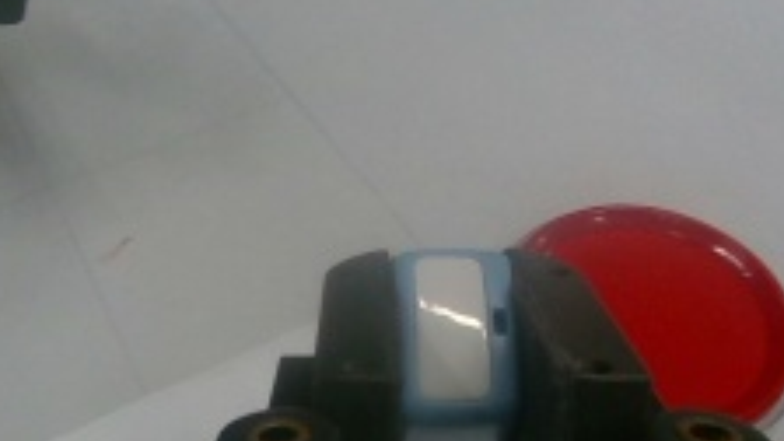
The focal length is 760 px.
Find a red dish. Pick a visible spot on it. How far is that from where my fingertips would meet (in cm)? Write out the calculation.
Where the fingertips would meet: at (440, 316), depth ≈ 11.2 cm
Red dish: at (694, 295), depth ≈ 20.5 cm
Forward = object depth - fingertip depth = 20.5 - 11.2 = 9.3 cm
Right of the fingertips ≈ 7.6 cm
Down from the fingertips ≈ 0.0 cm
Straight-line distance = √(forward² + right² + down²) = √(9.3² + 7.6² + 0.0²) = 12.0 cm
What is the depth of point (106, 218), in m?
0.247
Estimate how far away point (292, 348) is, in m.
0.212
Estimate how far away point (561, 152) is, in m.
0.262
